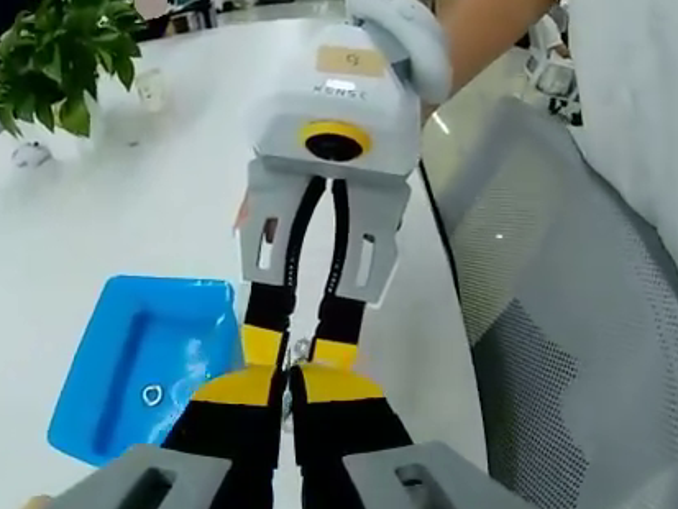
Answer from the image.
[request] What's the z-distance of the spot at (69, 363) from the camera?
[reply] 24.9 cm
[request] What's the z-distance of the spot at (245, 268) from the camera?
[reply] 16.9 cm
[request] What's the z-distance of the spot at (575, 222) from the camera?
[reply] 25.3 cm
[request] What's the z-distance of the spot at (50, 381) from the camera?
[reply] 23.1 cm
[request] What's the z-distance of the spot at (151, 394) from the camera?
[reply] 24.2 cm
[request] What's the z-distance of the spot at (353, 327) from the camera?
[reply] 16.7 cm
